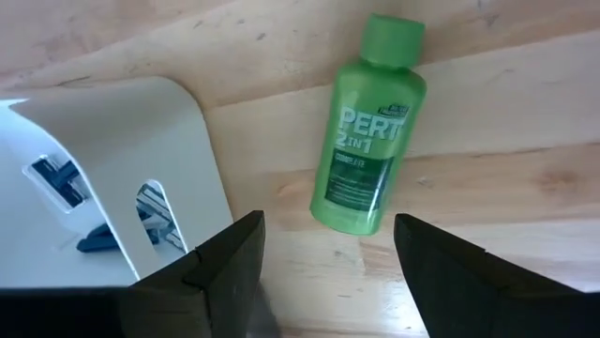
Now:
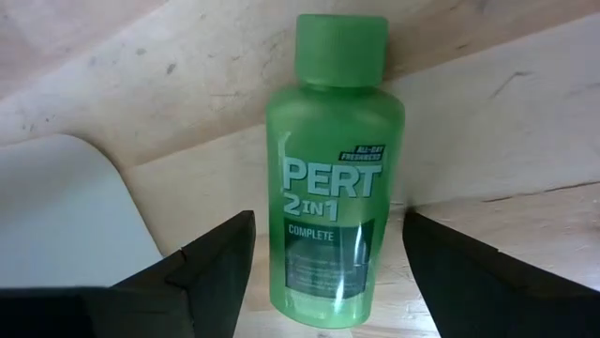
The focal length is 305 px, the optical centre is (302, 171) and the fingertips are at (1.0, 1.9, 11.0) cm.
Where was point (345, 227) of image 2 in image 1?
[374, 159]
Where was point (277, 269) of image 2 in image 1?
[321, 186]
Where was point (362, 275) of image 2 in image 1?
[379, 196]
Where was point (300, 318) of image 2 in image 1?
[329, 223]
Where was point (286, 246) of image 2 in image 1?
[331, 168]
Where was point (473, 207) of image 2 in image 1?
[463, 160]
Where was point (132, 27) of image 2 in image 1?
[238, 3]
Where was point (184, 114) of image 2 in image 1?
[264, 71]
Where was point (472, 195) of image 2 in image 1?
[463, 152]
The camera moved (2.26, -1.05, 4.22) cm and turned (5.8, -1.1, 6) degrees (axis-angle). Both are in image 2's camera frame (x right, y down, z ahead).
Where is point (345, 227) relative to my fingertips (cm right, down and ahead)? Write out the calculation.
In image 1: (374, 159)
Lens distortion: small
With the camera's turn undone = (374, 159) rotated by (-5.8, 1.1, -6) degrees = (380, 182)
Parallax in y = 182 − 227 = -45 px
Pixels from centre = 182 − 171 = 11 px
Depth = (focal length × move down − pixels from centre × move ahead) / parallax = (305 × (-1.05) − 11 × 4.22) / (-45) = (-320.25 − 46.42) / (-45) = -366.67 / (-45) = 8.1 cm
Right of the camera = (x − centre x) × depth / focal length = (345 − 302) × 8.1 / 305 = 1.1 cm
Down from the camera = (y − centre y) × depth / focal length = (227 − 171) × 8.1 / 305 = 1.5 cm
From the fingertips = (right, down, depth) − fingertips = (1.1, 1.5, 8.1) − (1.0, 1.9, 11.0) = (0.1, -0.4, -2.9) cm
Is that point where the fingertips would close? maybe
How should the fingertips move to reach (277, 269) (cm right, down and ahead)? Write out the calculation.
In image 1: (321, 186)
Lens distortion: small
With the camera's turn undone = (321, 186) rotated by (-5.8, 1.1, -6) degrees = (330, 215)
Parallax in y = 215 − 269 = -54 px
Pixels from centre = 215 − 171 = 44 px
Depth = (focal length × move down − pixels from centre × move ahead) / parallax = (305 × (-1.05) − 44 × 4.22) / (-54) = (-320.25 − 185.68) / (-54) = -505.93 / (-54) = 9.4 cm
Right of the camera = (x − centre x) × depth / focal length = (277 − 302) × 9.4 / 305 = -0.8 cm
Down from the camera = (y − centre y) × depth / focal length = (269 − 171) × 9.4 / 305 = 3.0 cm
From the fingertips = (right, down, depth) − fingertips = (-0.8, 3.0, 9.4) − (1.0, 1.9, 11.0) = (-1.8, 1.1, -1.6) cm
Is that point where the fingertips would close? yes
